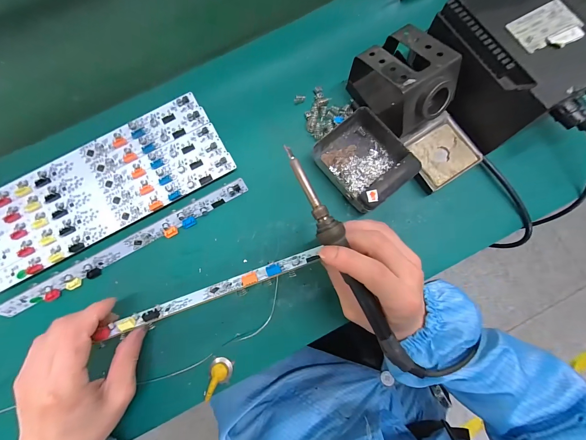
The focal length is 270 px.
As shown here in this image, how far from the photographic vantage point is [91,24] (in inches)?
13.22

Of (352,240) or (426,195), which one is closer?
(352,240)

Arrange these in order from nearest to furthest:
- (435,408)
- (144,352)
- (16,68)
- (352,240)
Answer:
(352,240)
(144,352)
(16,68)
(435,408)

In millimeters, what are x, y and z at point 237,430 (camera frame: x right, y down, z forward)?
(-88, 334, 427)

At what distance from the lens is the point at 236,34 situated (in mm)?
329

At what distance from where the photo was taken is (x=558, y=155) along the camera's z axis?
0.306 m

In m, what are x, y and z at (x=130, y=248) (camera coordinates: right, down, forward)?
(-0.178, 0.031, 0.294)

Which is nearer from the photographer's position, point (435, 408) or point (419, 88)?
point (419, 88)

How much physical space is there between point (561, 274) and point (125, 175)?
135.6 cm

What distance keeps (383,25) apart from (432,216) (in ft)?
0.793

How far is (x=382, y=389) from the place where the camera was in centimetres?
39.6

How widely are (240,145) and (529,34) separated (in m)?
0.289

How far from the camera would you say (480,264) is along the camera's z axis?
997 millimetres

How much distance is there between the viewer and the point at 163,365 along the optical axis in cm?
28.6

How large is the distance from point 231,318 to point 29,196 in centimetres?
26.0

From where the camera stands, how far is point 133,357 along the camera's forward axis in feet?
0.812

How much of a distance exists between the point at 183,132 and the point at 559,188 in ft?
1.441

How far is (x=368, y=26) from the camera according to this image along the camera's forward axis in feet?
1.081

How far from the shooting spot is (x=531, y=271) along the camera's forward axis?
3.226 ft

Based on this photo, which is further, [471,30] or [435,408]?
[435,408]

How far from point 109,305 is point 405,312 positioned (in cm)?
25.1

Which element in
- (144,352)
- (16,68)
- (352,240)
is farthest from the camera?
(16,68)

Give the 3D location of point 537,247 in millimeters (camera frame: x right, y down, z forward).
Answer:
(899, 102, 991)
